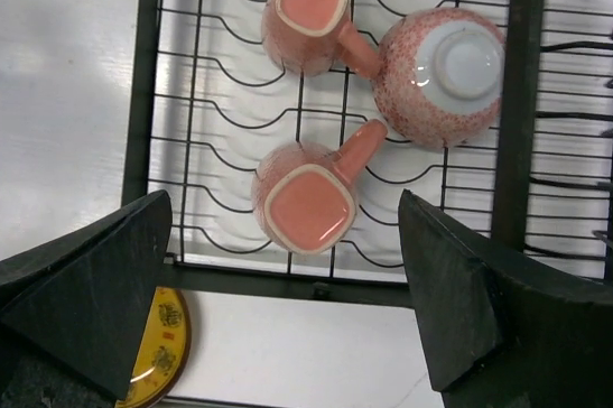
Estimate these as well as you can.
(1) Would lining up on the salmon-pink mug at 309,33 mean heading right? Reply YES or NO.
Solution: YES
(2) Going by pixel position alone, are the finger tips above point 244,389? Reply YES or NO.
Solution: YES
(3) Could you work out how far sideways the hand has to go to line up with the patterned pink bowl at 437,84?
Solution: right: 10.6 cm
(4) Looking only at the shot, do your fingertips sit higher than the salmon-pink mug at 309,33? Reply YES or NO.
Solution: NO
